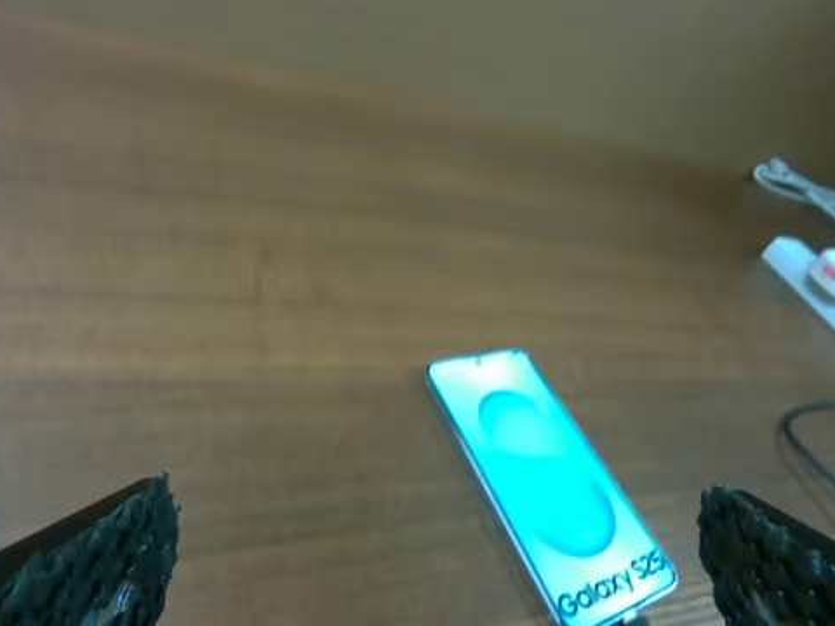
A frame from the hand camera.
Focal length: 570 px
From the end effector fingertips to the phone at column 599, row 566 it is 18.1 cm.
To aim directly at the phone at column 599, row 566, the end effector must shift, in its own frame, down.
